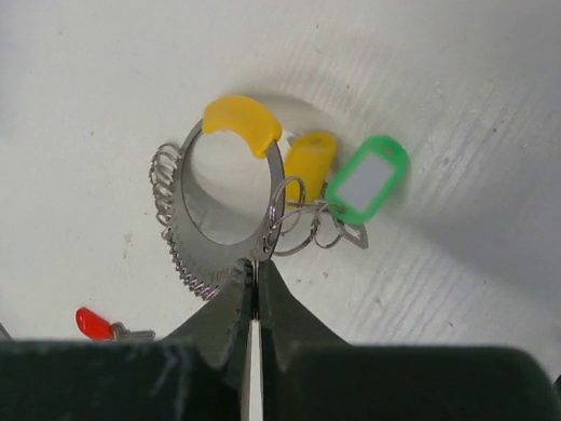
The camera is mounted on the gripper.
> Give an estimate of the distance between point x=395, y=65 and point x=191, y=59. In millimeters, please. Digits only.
120
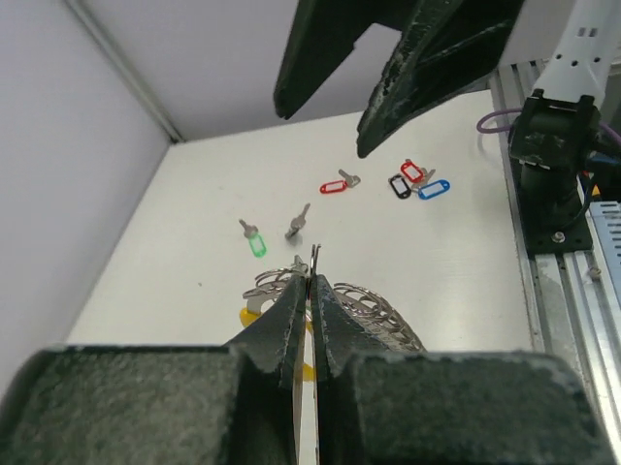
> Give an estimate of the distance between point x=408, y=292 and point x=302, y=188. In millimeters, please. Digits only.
277
